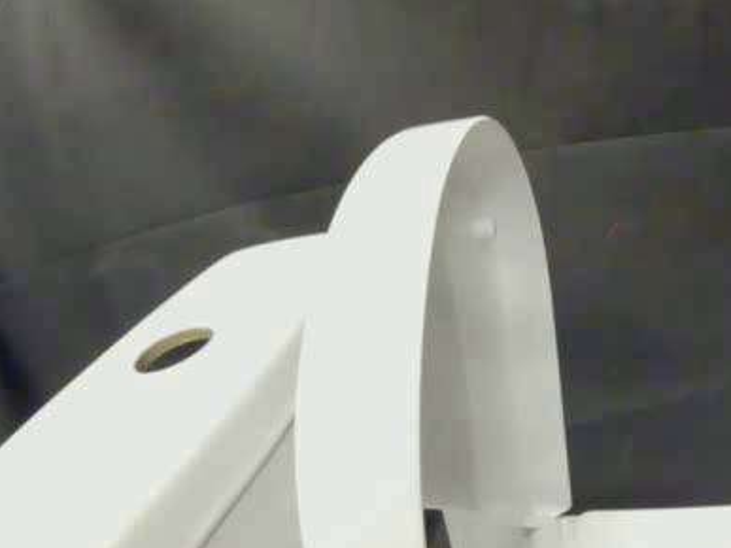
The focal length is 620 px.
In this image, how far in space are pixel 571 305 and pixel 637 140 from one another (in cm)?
22.4

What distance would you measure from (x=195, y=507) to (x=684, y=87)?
2.085 feet

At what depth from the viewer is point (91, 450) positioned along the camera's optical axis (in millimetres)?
248

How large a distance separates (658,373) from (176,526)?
65.7 centimetres

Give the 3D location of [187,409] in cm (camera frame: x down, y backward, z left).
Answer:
(6.7, -26.6, 8.2)

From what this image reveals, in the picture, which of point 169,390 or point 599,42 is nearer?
point 169,390

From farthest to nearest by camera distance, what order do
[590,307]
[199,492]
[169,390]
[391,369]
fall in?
[590,307]
[169,390]
[199,492]
[391,369]

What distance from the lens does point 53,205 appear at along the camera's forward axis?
1.939 feet

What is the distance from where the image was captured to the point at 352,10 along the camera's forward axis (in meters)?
0.552

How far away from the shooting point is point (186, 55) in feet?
1.837

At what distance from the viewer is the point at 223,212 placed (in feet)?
2.026

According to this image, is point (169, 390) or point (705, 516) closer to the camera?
point (169, 390)

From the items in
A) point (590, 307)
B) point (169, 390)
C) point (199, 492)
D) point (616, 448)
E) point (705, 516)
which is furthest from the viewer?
point (616, 448)

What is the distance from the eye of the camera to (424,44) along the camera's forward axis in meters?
0.567

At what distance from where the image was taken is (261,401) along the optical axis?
0.282 metres

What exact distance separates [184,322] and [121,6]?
1.323 feet

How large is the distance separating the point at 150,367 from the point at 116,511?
14.8 cm

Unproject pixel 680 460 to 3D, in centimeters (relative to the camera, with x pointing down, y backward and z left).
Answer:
(28.8, -74.0, -43.5)

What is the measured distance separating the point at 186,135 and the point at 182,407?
0.405 metres

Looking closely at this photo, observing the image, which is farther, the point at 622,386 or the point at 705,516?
the point at 622,386

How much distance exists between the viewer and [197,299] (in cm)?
42.4

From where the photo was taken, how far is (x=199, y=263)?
24.81 inches

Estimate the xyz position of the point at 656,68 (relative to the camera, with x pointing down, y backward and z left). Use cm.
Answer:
(-26.1, -57.0, -29.0)
